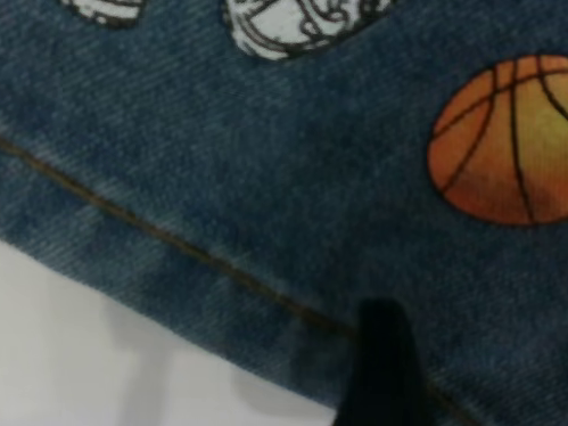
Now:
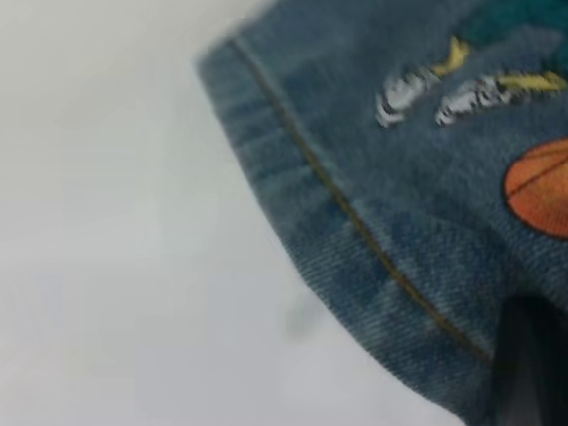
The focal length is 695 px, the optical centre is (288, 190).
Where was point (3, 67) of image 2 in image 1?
out of view
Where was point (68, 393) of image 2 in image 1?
out of view
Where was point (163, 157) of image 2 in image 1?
out of view
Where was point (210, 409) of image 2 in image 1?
out of view
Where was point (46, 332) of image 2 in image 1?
out of view
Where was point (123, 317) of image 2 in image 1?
out of view
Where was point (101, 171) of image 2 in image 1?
out of view
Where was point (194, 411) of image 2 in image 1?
out of view
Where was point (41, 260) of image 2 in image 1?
out of view
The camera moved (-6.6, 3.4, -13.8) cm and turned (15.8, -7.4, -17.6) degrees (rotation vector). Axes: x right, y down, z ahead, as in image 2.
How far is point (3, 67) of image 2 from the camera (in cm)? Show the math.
Same point in image 1: out of view, so can't triangulate
Depth ≈ 31.2 cm
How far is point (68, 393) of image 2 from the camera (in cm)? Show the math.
Same point in image 1: out of view, so can't triangulate
Depth ≈ 32.8 cm
